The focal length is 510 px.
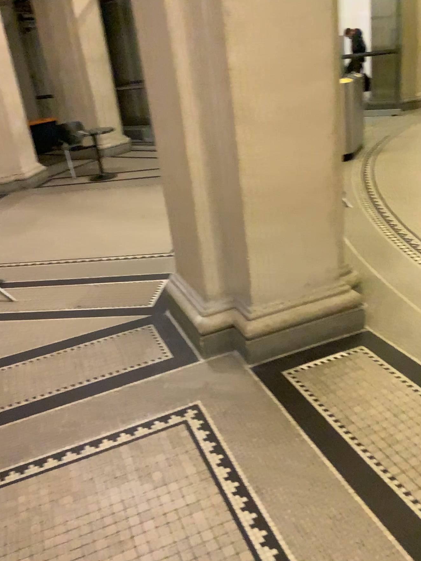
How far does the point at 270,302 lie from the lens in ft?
8.87

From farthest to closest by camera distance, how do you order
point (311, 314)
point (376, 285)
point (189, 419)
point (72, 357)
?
point (376, 285)
point (72, 357)
point (311, 314)
point (189, 419)

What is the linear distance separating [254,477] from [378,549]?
1.66ft

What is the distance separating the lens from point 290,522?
1.77 metres

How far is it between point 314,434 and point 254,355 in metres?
0.63

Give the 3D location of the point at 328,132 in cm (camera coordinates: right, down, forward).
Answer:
(57, -72, 246)

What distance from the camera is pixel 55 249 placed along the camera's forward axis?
189 inches

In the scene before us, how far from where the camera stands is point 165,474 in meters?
2.04

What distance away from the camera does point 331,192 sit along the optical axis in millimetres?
2606

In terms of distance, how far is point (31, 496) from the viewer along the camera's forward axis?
79.9 inches

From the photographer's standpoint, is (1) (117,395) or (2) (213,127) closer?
(2) (213,127)

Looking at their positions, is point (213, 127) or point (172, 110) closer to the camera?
point (213, 127)

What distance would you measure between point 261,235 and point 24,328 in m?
1.82

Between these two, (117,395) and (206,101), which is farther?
(117,395)

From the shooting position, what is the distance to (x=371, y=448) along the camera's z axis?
203 centimetres

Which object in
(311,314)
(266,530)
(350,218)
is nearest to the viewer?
(266,530)

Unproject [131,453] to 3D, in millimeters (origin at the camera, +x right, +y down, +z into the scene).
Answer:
(-336, 738, 2184)

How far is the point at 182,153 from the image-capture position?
261 cm

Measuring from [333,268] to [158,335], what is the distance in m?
1.10

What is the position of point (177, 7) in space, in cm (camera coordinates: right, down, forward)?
(-15, -123, 228)

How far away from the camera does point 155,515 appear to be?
1.87 m

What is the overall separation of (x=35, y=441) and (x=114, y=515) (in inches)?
25.0

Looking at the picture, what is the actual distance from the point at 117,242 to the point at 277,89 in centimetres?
281
